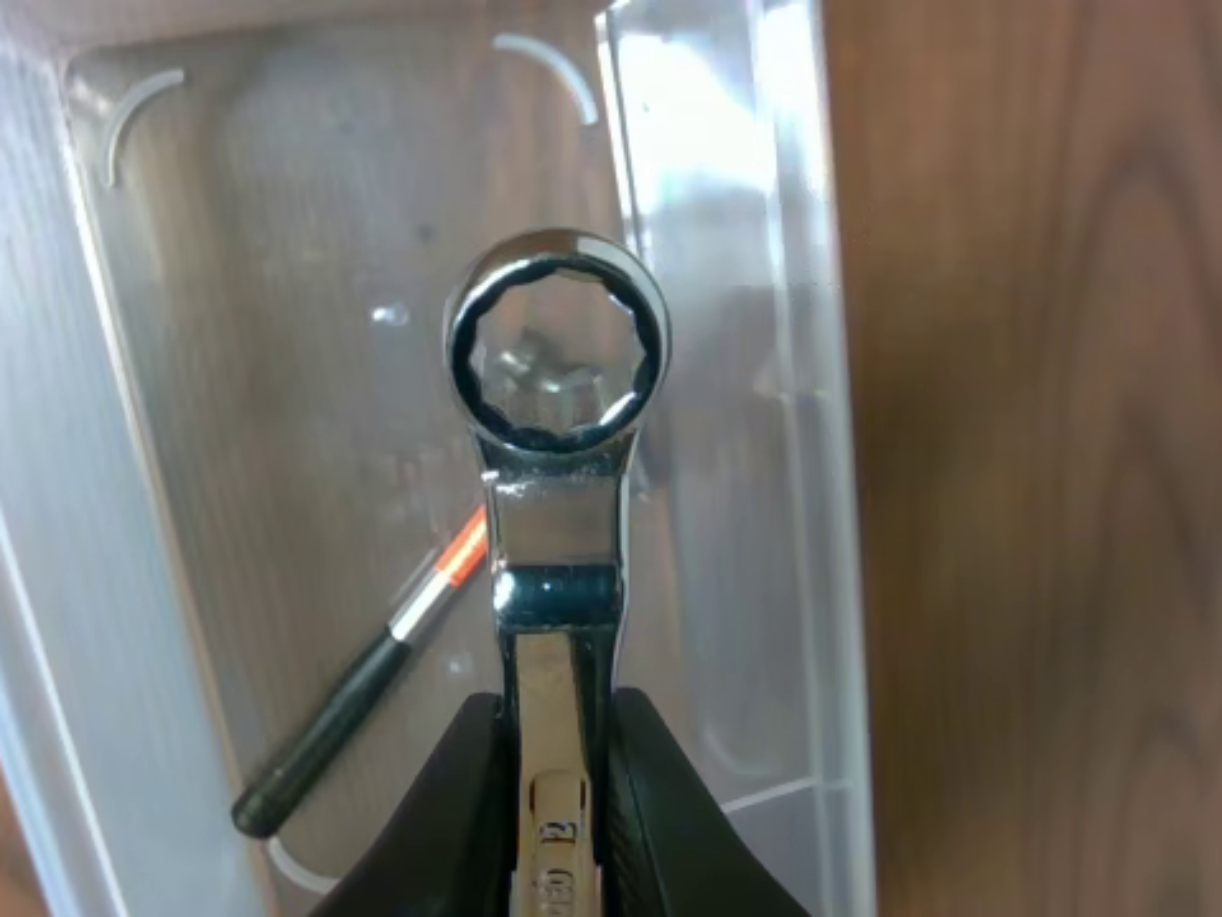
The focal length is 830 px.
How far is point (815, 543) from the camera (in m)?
0.306
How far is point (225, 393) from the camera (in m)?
0.252
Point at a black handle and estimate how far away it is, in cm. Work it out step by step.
Location: (268, 803)
Endpoints: (244, 831), (393, 641)
Size in pixels = √((393 − 244)² + (831 − 641)²) = 241 px
True size ≈ 7.9 cm
Distance from the camera = focal length × true size / size in pixels = 830 × 7.9 / 241 = 27.2 cm
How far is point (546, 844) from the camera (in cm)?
7.8
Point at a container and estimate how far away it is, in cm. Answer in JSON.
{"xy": [182, 192], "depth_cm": 23.8}
